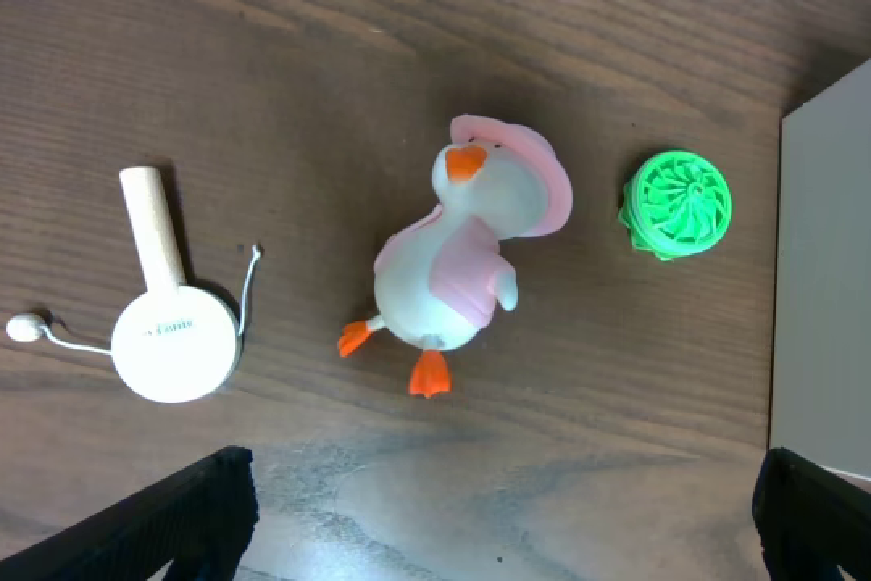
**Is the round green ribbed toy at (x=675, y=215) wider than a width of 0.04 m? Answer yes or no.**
yes

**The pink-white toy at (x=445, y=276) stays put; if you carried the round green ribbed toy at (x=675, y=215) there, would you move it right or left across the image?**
left

